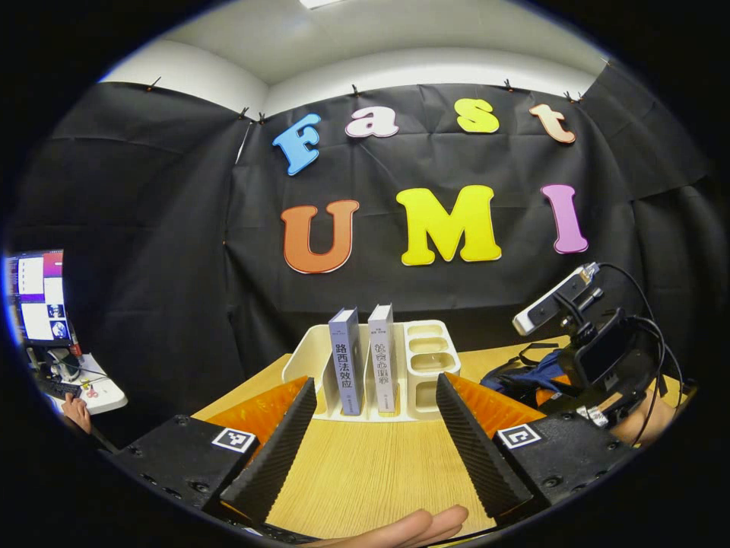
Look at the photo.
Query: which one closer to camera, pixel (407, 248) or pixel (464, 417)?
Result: Pixel (464, 417) is closest.
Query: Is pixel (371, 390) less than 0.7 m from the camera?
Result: yes
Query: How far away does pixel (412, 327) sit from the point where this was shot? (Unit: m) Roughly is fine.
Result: About 0.55 m.
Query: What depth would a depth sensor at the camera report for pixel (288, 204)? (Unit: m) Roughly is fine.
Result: Roughly 0.86 m.
